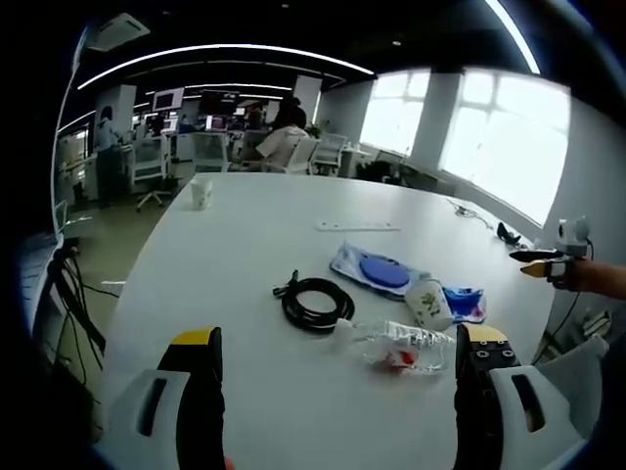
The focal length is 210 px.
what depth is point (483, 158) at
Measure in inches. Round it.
Roughly 77 inches.
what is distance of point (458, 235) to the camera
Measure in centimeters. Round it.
Somewhere near 77 centimeters.
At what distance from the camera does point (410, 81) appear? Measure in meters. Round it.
Approximately 2.78 meters.
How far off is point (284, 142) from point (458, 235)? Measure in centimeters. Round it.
Looks like 176 centimeters.
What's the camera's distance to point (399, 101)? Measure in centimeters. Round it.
I'd say 312 centimeters.
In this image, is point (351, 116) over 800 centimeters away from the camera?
No
